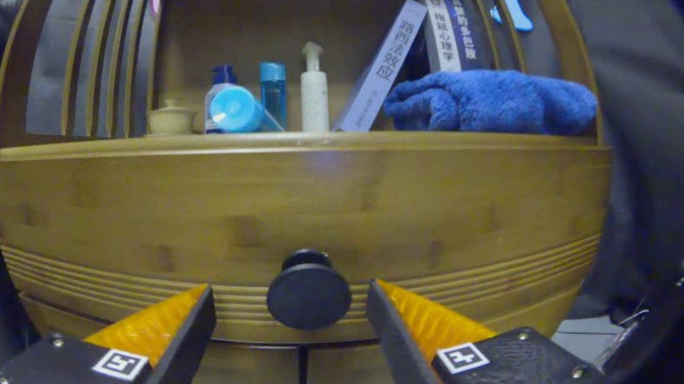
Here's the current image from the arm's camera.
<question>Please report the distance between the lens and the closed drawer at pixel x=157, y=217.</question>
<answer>The z-distance from the camera to the closed drawer at pixel x=157, y=217 is 155 mm.</answer>
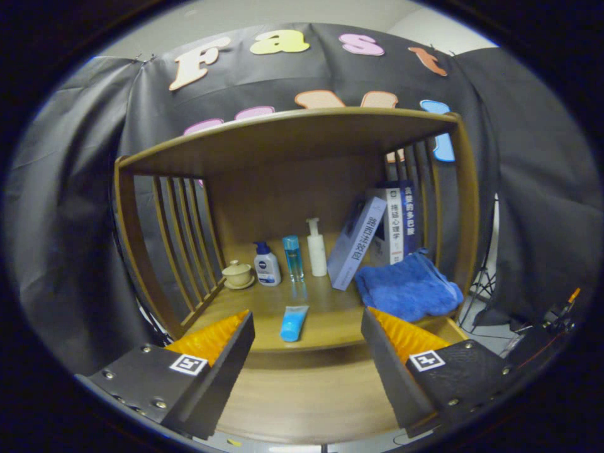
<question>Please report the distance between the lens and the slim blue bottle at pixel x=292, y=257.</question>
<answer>The z-distance from the camera to the slim blue bottle at pixel x=292, y=257 is 526 mm.</answer>
